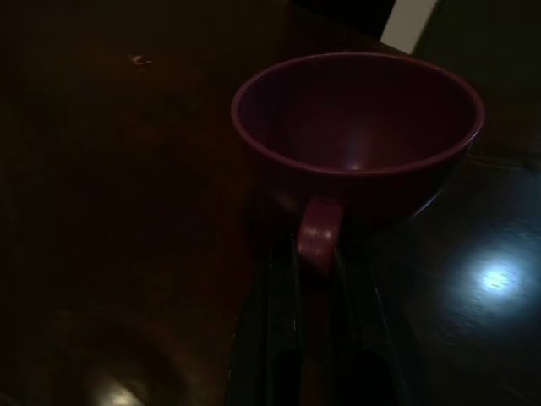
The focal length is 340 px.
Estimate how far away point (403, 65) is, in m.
0.182
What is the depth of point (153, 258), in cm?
18.1
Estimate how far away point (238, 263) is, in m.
0.180
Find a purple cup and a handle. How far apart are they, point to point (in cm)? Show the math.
Purple cup: at (356, 134), depth: about 19.5 cm
Handle: at (318, 233), depth: about 10.5 cm
Offset in the image plane: about 5.8 cm
Depth offset = 19.5 - 10.5 = 9.0 cm
Total distance = sqrt(offset in the image plane^2 + depth offset^2) = sqrt(5.8^2 + 9.0^2) = 10.7 cm
